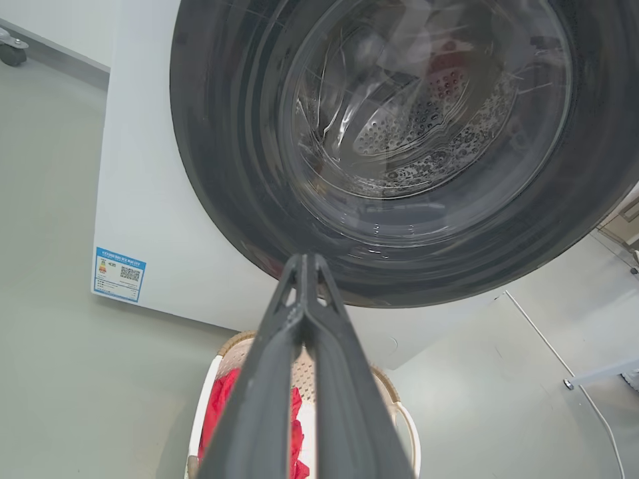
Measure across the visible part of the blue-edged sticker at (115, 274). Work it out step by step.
True size ~ 7.7 cm
Edge pixels: (94, 269), (141, 281)
Size in the image = sqrt((141 - 94)**2 + (281 - 269)**2) = 49 px
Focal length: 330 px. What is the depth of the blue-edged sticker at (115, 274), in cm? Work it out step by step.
Distance from the camera = focal length * true size / size in the image = 330 * 7.7 / 49 = 51.9 cm
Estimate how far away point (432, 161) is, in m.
0.413
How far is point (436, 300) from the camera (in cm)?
46.6
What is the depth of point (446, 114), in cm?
37.1
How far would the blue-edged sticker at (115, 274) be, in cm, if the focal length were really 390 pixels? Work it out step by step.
Distance from the camera = focal length * true size / size in the image = 390 * 7.7 / 49 = 61.3 cm
